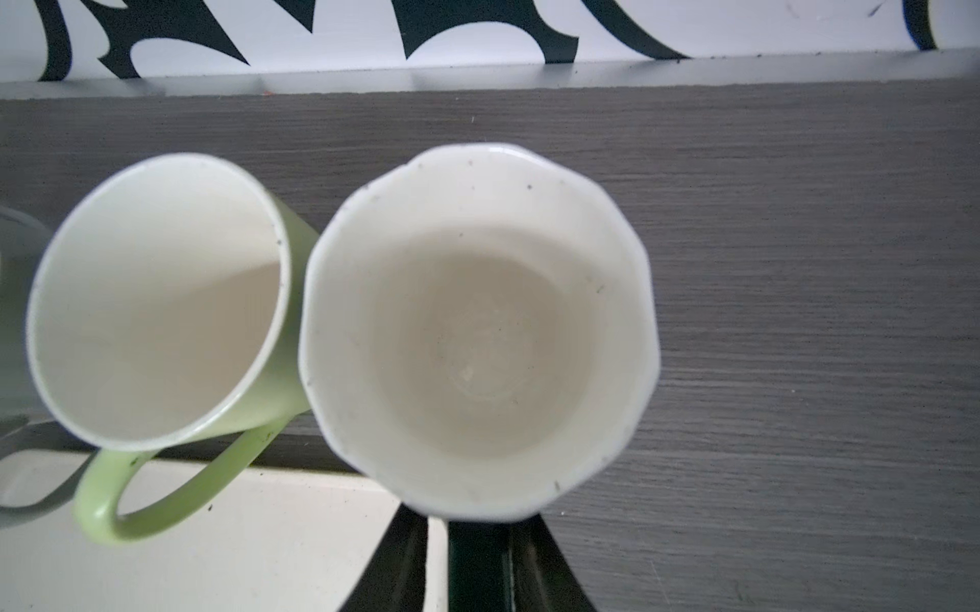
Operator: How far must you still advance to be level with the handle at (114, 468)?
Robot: 0.8 centimetres
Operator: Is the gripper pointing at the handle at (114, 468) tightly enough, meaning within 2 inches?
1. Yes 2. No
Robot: 2
